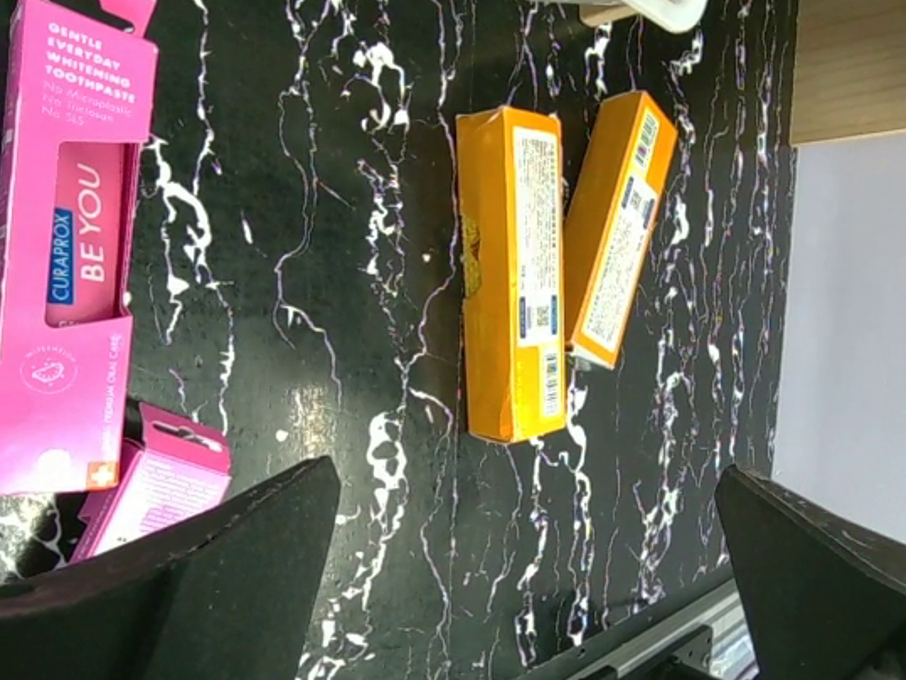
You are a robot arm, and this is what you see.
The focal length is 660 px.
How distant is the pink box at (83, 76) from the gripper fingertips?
8in
